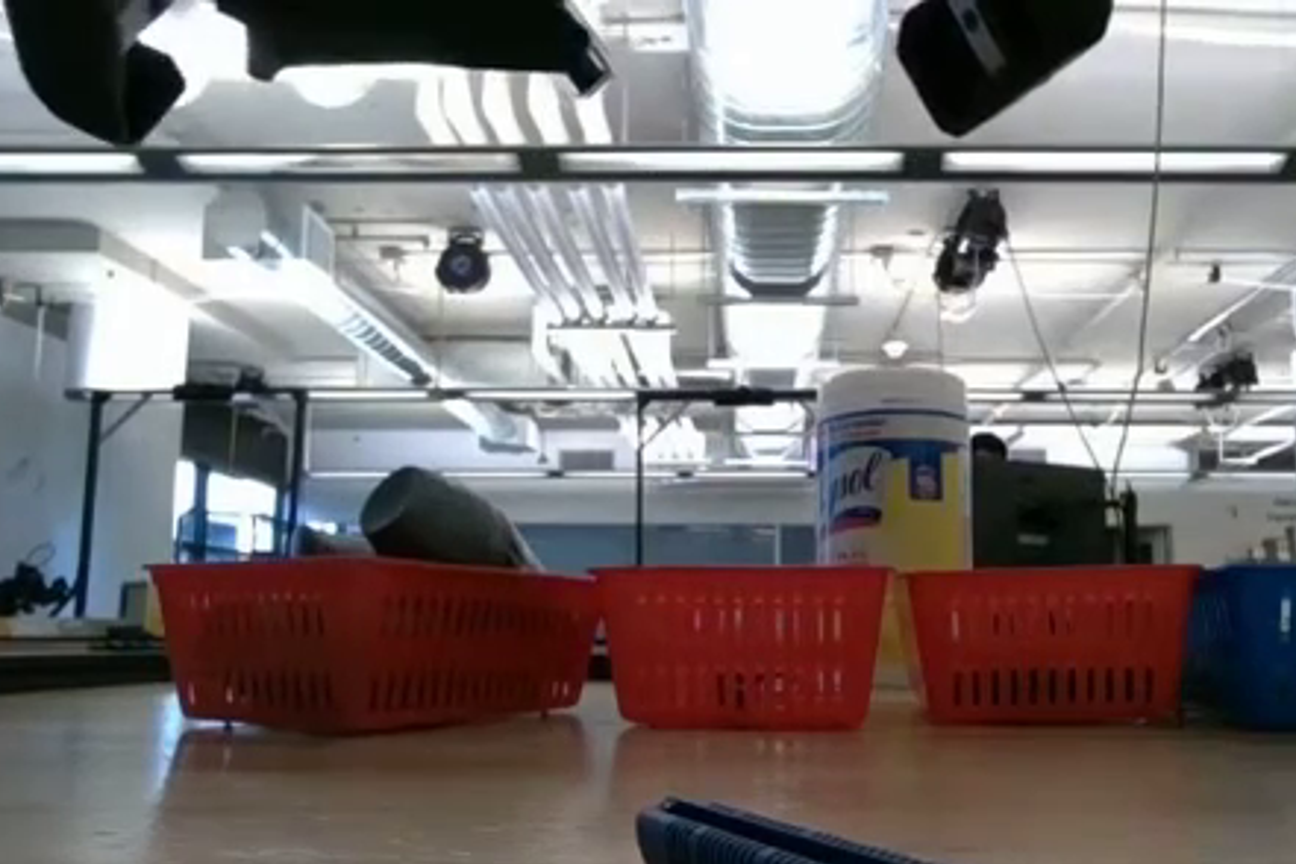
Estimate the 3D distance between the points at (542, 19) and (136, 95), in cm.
9.2
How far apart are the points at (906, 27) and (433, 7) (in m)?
0.132
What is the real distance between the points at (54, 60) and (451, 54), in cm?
8.6
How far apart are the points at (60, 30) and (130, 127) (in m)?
0.020
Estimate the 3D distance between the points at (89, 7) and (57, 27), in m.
0.011
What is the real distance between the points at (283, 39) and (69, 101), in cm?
5.3
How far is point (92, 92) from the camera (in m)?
0.193
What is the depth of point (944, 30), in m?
0.281
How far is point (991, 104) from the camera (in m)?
0.264
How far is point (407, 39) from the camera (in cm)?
23.7
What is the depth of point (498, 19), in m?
0.235
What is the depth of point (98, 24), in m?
0.181
